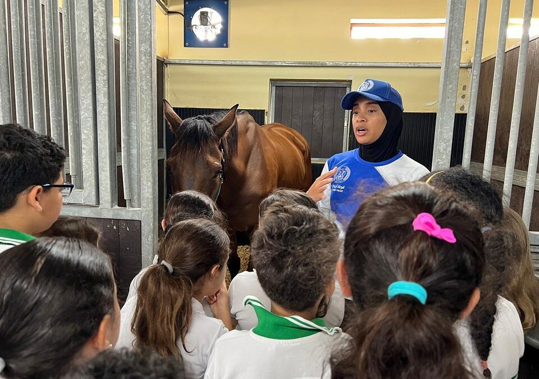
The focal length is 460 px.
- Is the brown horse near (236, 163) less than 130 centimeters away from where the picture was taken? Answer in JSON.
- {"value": false}
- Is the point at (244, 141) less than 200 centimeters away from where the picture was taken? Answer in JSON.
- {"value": false}
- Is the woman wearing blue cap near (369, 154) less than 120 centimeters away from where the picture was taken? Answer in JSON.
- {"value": false}
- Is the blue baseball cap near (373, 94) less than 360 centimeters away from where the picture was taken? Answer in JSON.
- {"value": true}
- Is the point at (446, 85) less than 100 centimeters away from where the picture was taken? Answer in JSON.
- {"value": false}
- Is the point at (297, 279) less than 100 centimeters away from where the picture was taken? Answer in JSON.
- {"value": false}
